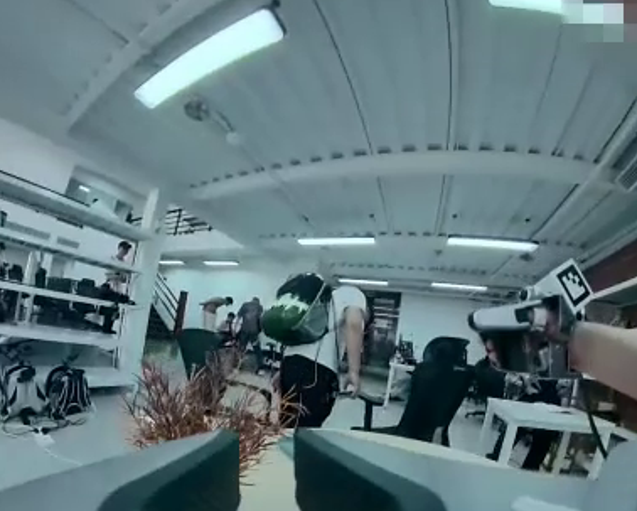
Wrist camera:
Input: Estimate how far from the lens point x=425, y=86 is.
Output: 1.785 m
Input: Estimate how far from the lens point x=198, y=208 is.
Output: 3.722 m
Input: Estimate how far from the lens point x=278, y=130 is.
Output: 2.418 m
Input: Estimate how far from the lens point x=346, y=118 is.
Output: 2.222 m
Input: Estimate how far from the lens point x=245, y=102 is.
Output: 2.067 m
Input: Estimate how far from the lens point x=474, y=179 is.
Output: 2.695 m
